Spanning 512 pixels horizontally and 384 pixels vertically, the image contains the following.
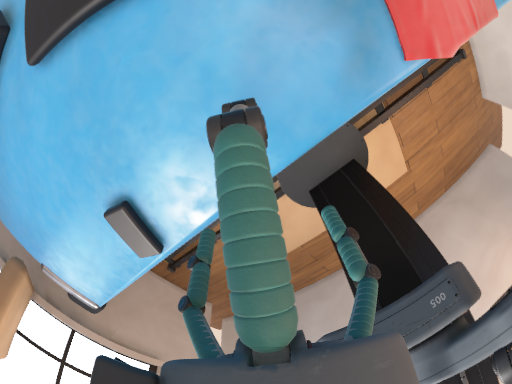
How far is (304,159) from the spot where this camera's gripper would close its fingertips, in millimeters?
658

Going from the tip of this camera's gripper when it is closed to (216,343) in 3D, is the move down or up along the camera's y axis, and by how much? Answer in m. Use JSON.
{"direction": "down", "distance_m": 0.090}

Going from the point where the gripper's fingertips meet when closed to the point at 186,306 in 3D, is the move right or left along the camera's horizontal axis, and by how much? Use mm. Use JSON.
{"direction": "left", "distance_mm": 57}

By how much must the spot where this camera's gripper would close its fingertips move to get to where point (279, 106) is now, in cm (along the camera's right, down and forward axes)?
(2.6, -11.3, 6.4)

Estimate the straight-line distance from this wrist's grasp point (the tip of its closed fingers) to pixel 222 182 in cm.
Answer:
12.8

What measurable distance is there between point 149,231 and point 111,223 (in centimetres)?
8.0

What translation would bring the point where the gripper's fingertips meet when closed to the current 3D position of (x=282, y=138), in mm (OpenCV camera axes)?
(32, -75, 88)

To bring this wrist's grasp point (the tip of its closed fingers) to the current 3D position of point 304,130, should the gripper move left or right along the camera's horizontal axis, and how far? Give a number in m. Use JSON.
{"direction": "right", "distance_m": 0.062}

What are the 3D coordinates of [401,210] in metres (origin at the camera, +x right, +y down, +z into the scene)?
(0.436, 0.055, 0.480)

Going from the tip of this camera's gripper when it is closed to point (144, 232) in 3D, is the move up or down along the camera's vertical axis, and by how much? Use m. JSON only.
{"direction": "down", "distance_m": 0.074}

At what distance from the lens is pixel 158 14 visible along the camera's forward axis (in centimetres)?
15.9

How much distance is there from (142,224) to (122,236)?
0.059m

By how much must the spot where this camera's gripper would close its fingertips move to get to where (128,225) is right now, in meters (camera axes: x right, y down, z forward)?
(-0.238, 0.060, 0.131)

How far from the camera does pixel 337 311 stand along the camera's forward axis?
4.509 ft

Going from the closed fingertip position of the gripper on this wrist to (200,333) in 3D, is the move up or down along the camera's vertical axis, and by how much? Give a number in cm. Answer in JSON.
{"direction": "down", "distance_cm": 8.7}

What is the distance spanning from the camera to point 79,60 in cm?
16.8

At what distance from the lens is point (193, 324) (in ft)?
0.350

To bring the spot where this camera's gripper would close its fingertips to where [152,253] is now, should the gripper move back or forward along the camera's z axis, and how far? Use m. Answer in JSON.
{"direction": "forward", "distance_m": 0.171}

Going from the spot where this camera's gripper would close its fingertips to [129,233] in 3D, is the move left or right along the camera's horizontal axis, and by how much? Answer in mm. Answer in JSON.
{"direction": "left", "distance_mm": 245}

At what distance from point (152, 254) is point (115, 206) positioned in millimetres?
122
